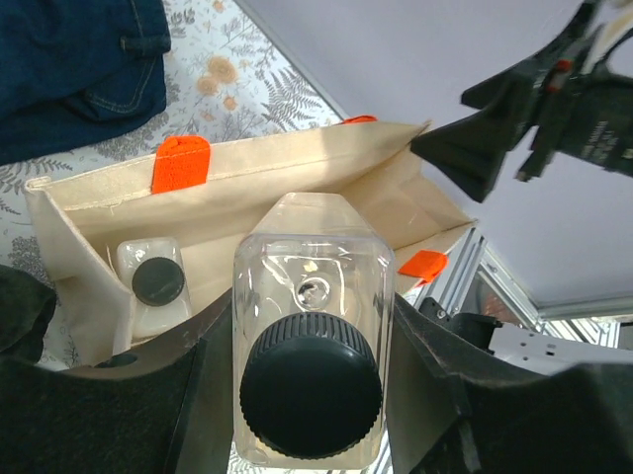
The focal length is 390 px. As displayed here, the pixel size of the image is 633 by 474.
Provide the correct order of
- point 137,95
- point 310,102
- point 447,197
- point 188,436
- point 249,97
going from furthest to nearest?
1. point 310,102
2. point 249,97
3. point 137,95
4. point 447,197
5. point 188,436

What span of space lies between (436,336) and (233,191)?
0.242 meters

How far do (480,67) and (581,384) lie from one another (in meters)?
0.645

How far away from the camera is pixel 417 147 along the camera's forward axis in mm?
316

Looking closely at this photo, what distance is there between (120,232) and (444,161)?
250 millimetres

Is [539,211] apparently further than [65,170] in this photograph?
Yes

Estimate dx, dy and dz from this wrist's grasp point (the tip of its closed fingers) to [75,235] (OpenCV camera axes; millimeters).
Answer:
(-118, -22, 41)

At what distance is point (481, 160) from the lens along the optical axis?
0.278 m

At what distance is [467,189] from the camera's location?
0.293 meters

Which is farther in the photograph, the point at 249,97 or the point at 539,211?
the point at 539,211

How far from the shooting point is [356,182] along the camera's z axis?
1.395 ft

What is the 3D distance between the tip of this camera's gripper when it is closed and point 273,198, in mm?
219

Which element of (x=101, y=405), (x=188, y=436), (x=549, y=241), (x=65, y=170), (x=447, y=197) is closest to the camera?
(x=101, y=405)

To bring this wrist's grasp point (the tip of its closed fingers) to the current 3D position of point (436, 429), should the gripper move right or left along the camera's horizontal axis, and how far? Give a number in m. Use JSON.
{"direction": "right", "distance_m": 0.023}

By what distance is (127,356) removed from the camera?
0.078m

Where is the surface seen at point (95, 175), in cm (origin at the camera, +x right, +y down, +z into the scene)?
(-12.3, -3.7, 20.9)

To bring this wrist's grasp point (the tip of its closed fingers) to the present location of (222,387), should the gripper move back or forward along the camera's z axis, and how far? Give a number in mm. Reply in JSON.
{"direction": "back", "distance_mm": 52}

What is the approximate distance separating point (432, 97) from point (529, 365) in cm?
44.3

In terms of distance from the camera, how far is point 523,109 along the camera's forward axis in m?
0.223

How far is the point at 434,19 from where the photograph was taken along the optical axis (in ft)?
1.837

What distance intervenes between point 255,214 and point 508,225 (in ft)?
1.829

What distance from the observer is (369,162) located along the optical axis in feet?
1.254

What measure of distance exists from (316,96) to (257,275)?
0.608 metres

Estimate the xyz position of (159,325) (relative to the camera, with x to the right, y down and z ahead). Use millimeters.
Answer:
(-120, 63, 288)

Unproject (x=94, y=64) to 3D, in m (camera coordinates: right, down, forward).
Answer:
(-0.247, -0.196, 0.418)

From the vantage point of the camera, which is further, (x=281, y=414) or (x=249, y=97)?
(x=249, y=97)

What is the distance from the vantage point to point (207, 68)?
559 millimetres
